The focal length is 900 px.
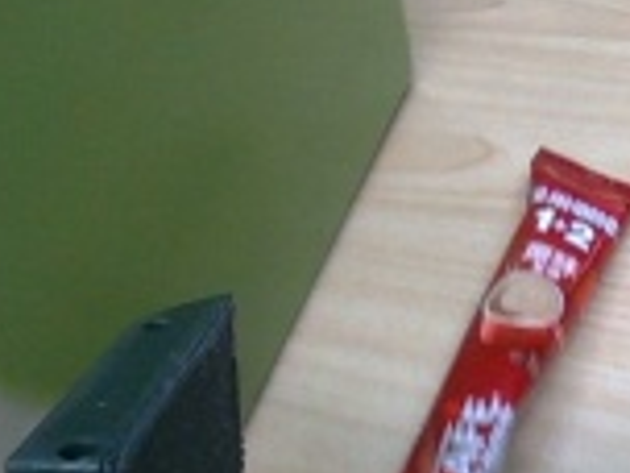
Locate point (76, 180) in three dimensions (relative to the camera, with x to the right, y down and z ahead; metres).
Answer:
(-0.031, -0.007, 0.124)

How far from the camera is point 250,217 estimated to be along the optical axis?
170mm

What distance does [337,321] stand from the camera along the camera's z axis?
193 mm

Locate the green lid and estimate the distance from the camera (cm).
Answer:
[105, 56], 12.7 cm

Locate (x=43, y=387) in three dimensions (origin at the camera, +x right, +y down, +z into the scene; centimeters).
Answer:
(-3.5, 2.0, 12.0)

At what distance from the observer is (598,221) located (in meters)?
0.185

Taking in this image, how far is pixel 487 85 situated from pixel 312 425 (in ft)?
0.360

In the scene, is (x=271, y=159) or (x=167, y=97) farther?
(x=271, y=159)

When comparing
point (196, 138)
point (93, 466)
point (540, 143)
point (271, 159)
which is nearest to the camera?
point (93, 466)

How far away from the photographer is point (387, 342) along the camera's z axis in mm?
186

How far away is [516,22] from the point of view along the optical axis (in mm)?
256

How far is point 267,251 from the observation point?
17.8 centimetres

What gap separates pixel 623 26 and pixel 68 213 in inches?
6.95

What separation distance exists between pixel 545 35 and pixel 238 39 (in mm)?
121

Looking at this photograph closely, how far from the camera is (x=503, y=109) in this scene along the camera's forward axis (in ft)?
0.757

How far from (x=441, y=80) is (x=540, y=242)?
79 mm

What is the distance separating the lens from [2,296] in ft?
0.376

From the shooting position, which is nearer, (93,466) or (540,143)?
(93,466)
